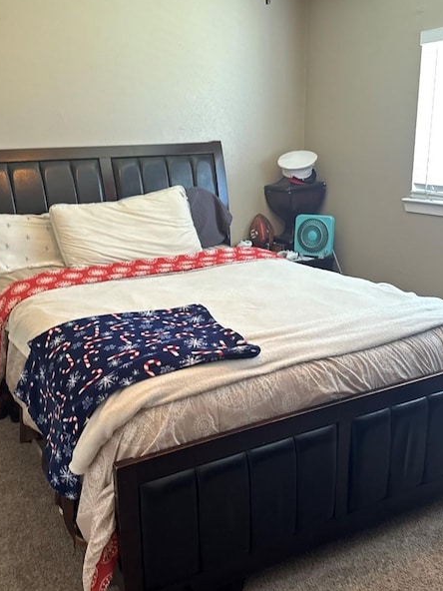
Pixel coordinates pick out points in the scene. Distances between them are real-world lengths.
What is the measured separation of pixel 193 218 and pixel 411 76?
1.45 meters

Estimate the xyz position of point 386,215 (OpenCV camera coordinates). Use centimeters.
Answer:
(100, -48, 368)

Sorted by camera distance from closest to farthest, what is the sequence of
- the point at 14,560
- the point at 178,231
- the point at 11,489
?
the point at 14,560, the point at 11,489, the point at 178,231

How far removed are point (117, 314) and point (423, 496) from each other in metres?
1.29

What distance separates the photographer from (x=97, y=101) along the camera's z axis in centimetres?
353

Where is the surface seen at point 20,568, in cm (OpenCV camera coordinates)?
(-67, 91, 196)

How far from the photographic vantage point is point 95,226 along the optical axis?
3.15 metres

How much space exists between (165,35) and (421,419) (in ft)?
8.95

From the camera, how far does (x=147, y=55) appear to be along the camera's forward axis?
3.61 m

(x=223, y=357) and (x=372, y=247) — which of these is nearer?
(x=223, y=357)

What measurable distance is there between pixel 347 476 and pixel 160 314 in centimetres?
87

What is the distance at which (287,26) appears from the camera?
13.3 ft

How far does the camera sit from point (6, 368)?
2.70 meters

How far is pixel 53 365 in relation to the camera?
1967 millimetres

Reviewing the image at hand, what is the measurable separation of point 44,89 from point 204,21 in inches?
42.9

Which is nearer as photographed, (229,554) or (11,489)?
(229,554)

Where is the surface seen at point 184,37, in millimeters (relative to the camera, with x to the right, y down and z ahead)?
(-227, -1558, 3700)

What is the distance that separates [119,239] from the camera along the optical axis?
3189 mm

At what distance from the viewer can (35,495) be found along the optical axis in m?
2.36

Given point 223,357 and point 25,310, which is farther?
point 25,310

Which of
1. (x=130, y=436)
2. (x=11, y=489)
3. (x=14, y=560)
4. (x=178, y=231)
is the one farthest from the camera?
(x=178, y=231)

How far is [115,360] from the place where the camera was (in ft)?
5.80

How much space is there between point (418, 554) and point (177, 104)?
2847 mm
